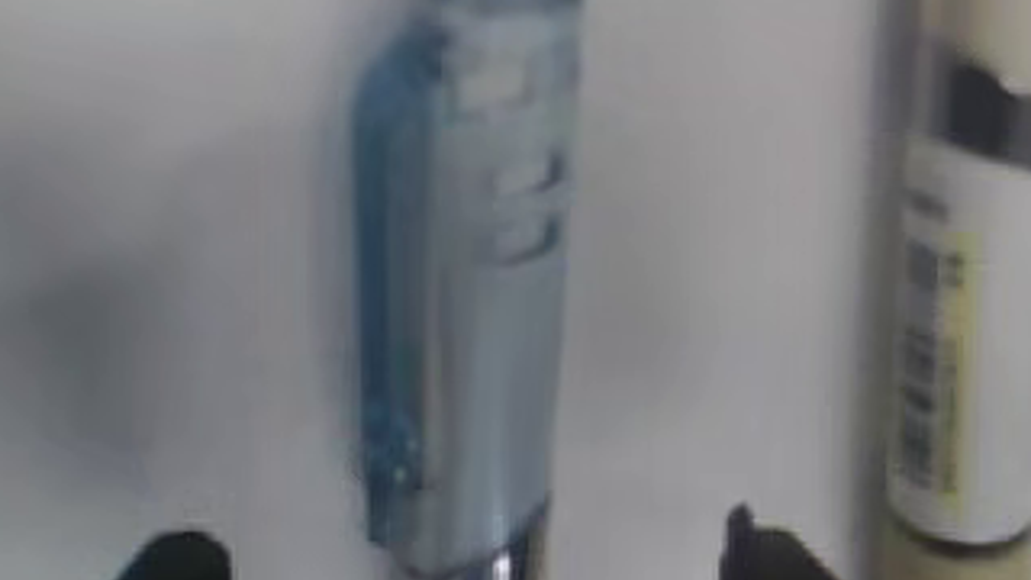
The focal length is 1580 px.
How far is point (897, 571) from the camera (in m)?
0.131
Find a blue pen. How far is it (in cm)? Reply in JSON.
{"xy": [465, 107], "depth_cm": 11.0}
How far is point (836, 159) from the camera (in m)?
0.119
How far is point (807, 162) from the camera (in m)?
0.119
